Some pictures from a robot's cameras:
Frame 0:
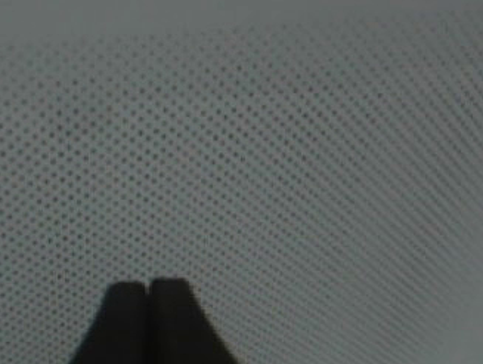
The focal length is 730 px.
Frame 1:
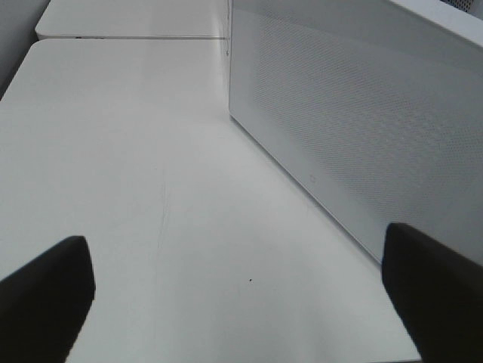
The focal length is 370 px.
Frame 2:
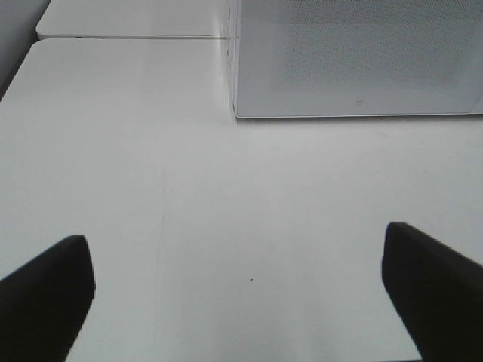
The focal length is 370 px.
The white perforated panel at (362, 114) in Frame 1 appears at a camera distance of 324 mm.
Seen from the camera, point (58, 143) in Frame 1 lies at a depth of 502 mm.
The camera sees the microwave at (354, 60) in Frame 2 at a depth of 471 mm.
